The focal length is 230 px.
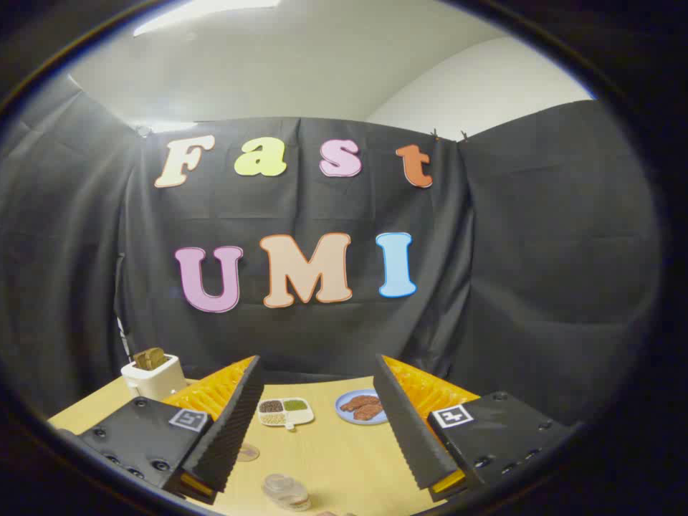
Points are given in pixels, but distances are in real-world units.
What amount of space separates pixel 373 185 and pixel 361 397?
939 millimetres

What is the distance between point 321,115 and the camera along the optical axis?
2.145 metres

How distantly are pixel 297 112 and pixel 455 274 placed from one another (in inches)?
93.62

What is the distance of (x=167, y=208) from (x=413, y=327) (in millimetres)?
1229

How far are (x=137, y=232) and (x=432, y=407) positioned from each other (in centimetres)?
121.5

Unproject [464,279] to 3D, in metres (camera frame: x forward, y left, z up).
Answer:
(0.998, -0.570, -0.107)

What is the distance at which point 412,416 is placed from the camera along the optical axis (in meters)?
0.072

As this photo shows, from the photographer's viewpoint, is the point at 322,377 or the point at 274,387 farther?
the point at 322,377

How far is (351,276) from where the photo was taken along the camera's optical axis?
0.929m

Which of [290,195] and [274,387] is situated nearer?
[274,387]

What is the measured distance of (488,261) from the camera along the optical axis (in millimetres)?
923

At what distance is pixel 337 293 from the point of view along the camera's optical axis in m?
0.907

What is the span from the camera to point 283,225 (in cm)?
88.2

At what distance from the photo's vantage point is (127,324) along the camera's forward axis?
0.704m

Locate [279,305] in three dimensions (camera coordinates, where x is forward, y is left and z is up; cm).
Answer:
(86.1, 24.8, -21.0)

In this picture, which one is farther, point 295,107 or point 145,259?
point 295,107

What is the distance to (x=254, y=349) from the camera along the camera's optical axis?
2.730 ft
